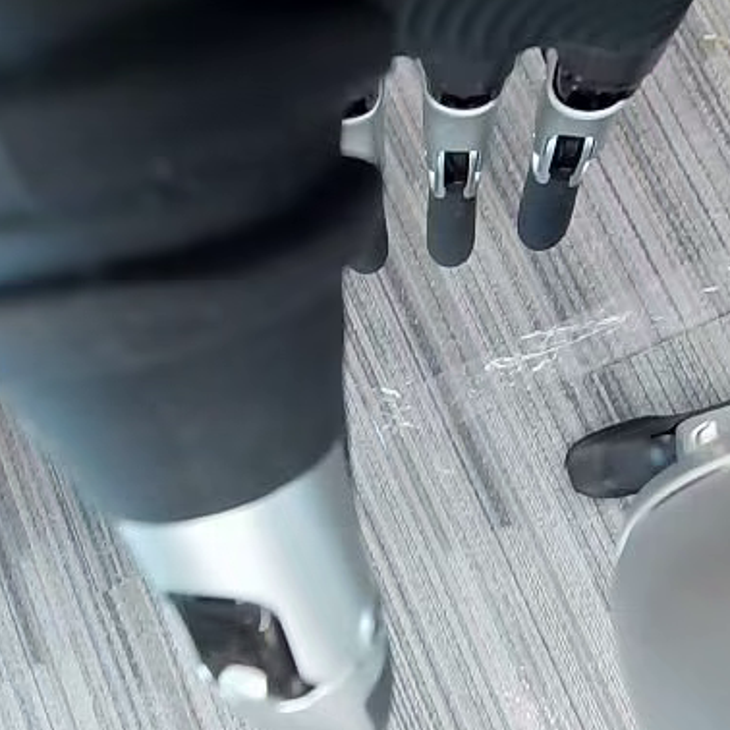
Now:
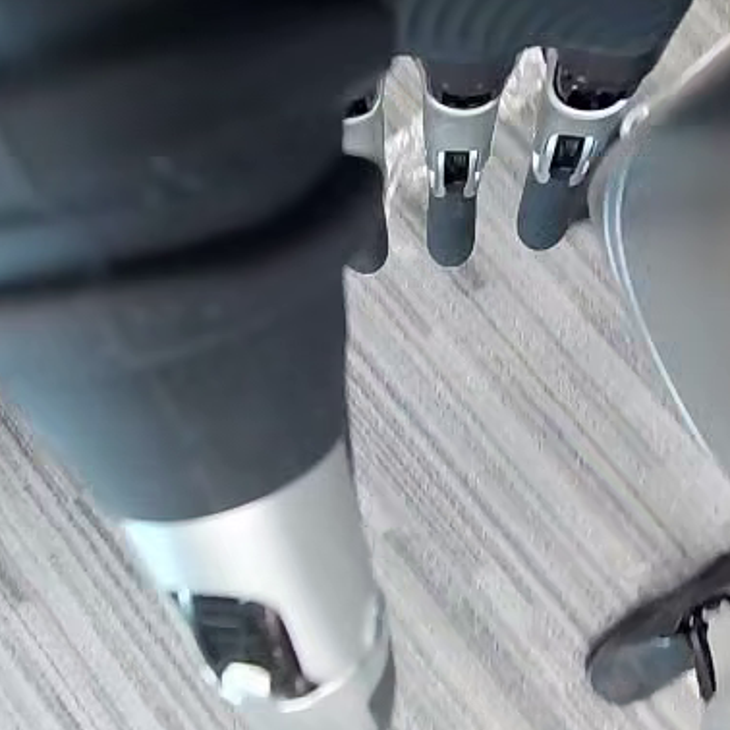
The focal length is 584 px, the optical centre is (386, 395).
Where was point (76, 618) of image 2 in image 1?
[80, 695]
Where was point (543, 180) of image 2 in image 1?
on the gripper
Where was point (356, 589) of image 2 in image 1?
on the gripper
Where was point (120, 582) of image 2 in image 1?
[125, 677]
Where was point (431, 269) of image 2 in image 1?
[467, 495]
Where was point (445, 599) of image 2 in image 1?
out of view
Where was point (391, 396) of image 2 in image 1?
[401, 598]
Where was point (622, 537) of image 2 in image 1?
out of view
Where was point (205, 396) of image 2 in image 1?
on the gripper
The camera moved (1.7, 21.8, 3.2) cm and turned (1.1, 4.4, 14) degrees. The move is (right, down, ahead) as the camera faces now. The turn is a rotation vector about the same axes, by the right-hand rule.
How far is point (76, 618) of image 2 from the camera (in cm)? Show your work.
Same point in image 1: (80, 695)
Lens distortion: small
Corrected for the turn = (80, 695) rotated by (-1.1, -4.4, -14) degrees = (106, 796)
Disparity in y = 796 - 618 = 178 px
Pixels from centre = 796 - 395 = 401 px
Depth = (focal length × move down - pixels from centre × move ahead) / disparity = (584 × 21.8 - 401 × 3.2) / 178 = (12731.2 - 1283.2) / 178 = 11448 / 178 = 64.3 cm
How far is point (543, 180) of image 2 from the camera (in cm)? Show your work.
Same point in image 1: it moves with the camera, so can't triangulate
Estimated depth ≈ 16.9 cm
